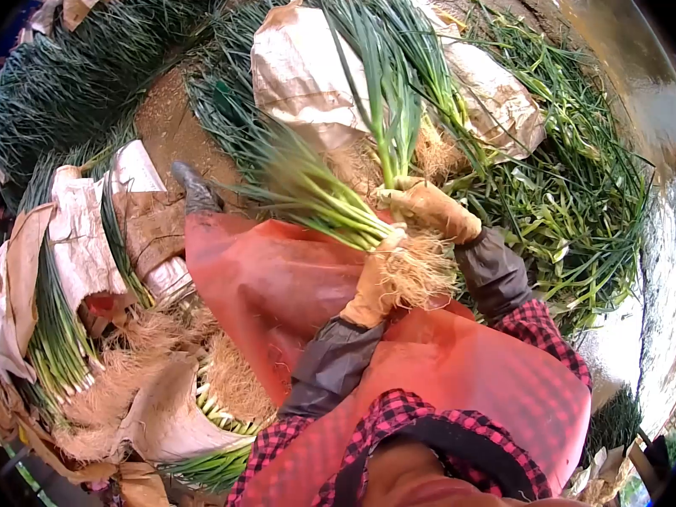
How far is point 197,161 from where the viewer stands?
29.79 inches

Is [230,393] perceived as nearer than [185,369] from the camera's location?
Yes

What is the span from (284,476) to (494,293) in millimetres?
382

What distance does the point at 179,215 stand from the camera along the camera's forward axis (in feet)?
2.296

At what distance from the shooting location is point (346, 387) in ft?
1.098

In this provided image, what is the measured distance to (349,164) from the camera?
530 millimetres

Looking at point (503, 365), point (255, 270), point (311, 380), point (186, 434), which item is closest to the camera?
point (503, 365)

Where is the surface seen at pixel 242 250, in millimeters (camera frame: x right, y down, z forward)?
(-152, -6, 394)

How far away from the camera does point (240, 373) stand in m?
0.552

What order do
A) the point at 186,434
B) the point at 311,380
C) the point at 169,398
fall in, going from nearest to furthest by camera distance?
the point at 311,380, the point at 186,434, the point at 169,398

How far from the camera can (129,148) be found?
70.3 centimetres

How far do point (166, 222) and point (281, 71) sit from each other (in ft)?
1.790

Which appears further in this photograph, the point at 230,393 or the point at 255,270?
the point at 230,393

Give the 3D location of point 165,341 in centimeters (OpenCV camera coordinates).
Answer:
(-39.5, 20.1, 47.4)

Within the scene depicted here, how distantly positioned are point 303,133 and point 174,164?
0.495 meters

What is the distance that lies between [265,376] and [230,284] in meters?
0.198

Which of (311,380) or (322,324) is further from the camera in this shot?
(322,324)

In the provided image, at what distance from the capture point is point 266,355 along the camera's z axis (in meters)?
0.435

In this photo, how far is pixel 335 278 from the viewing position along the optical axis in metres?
0.415

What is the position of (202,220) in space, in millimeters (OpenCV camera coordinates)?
(-314, -77, 541)

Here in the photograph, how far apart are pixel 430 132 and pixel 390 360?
1.669 feet

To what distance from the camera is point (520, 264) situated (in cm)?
34.0

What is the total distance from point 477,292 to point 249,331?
0.374 m
